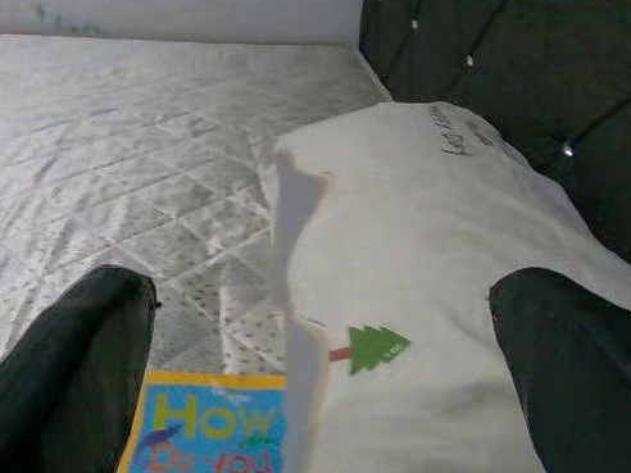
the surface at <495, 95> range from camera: 74.9 cm.
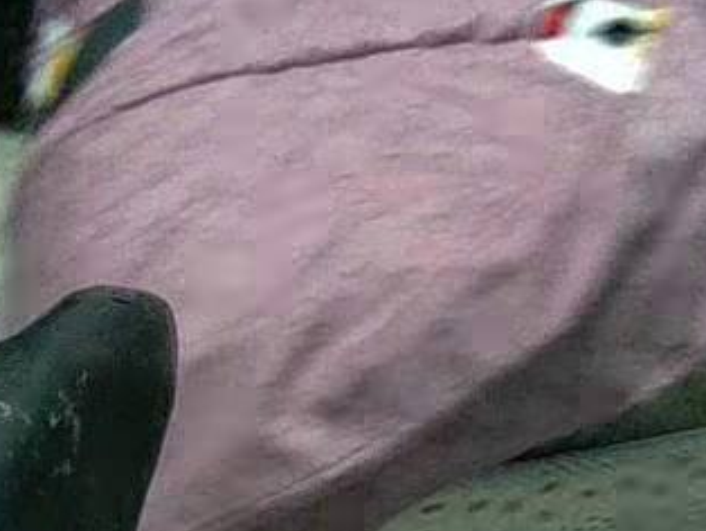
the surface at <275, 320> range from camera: 26.4 cm.
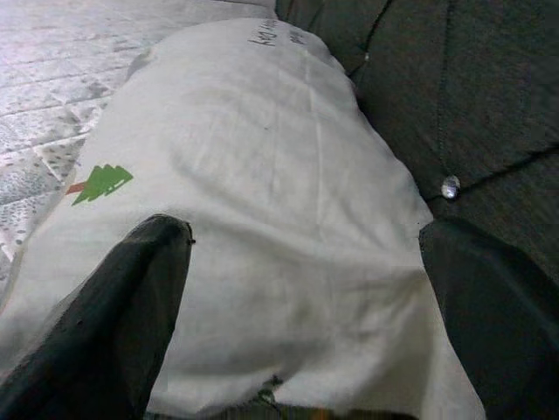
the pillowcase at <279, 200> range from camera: 25.1 cm.
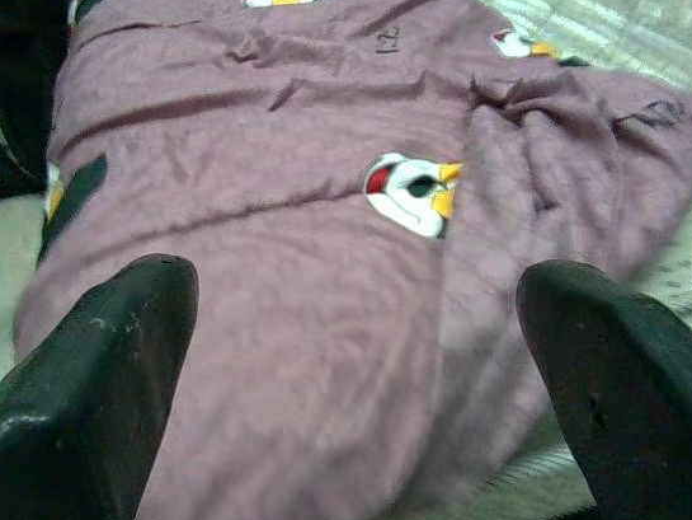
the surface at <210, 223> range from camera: 32.2 cm.
